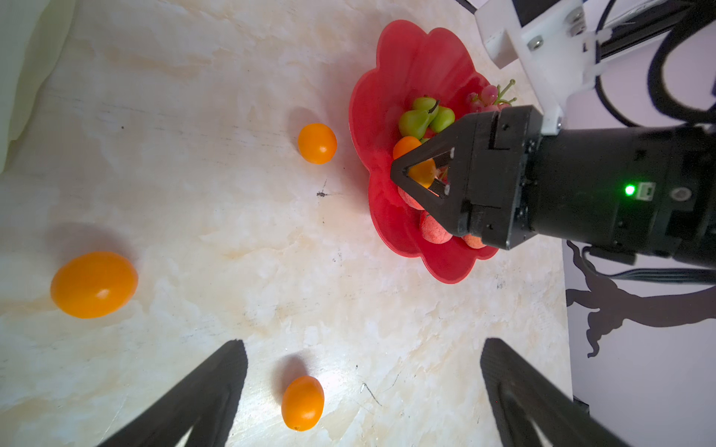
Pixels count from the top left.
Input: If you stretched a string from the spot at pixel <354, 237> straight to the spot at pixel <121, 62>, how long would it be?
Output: Roughly 0.207 metres.
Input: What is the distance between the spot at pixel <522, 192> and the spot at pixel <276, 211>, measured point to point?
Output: About 0.174 metres.
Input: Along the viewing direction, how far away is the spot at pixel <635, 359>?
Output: Somewhere near 0.505 metres.
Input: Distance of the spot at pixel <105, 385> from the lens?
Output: Around 0.147 metres.
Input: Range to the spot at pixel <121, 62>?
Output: It's about 0.160 metres away.
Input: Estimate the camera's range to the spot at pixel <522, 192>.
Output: It's 0.128 metres away.
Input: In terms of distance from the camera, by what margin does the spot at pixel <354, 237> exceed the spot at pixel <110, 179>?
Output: Close to 0.096 metres.
